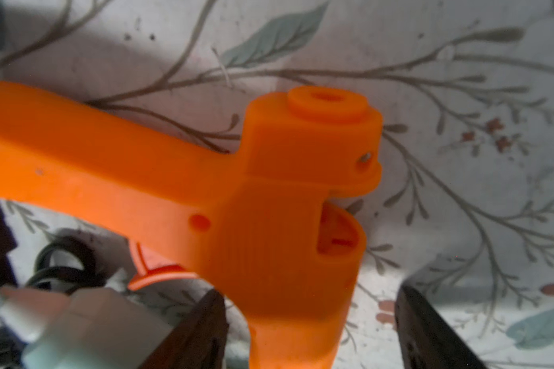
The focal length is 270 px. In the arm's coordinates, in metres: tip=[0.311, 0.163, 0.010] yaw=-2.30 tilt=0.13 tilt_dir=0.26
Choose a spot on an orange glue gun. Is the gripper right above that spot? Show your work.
Orange glue gun: at (238, 215)
Going straight down, the gripper lands at: (317, 303)
Gap right in the image ≈ -0.016 m
Gap up in the image ≈ 0.049 m
Image right, in the arm's axes = (cos(yaw), sin(yaw)) = (cos(-2.30), sin(-2.30)) = (-0.666, -0.746)
Image up, in the arm's axes = (-sin(yaw), cos(yaw)) = (0.746, -0.666)
Move = gap right × image right + gap up × image up = -0.016 × (-0.666, -0.746) + 0.049 × (0.746, -0.666) = (0.047, -0.021) m
New position = tip + move = (0.311, 0.163) + (0.047, -0.021) = (0.358, 0.142) m
Length of the move = √(0.047² + (-0.021)²) = 0.051 m
Lined up (within 0.02 m)? 0.051 ≥ 0.02, so no
